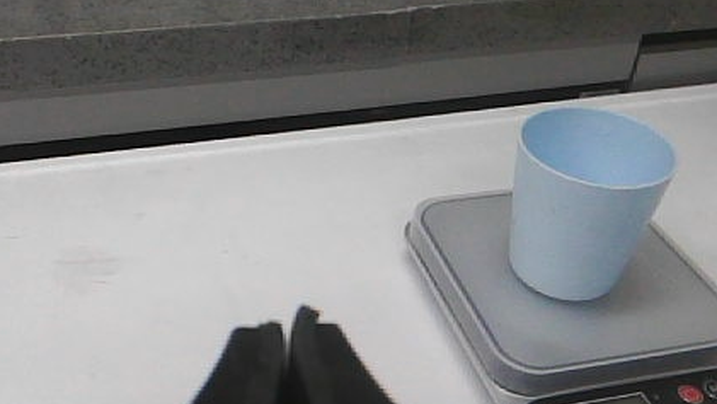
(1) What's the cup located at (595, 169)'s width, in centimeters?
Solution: Close to 6.7 cm.
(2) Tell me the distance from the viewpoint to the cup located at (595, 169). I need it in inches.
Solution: That's 17.8 in.
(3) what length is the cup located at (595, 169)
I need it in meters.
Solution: 0.101 m, roughly.
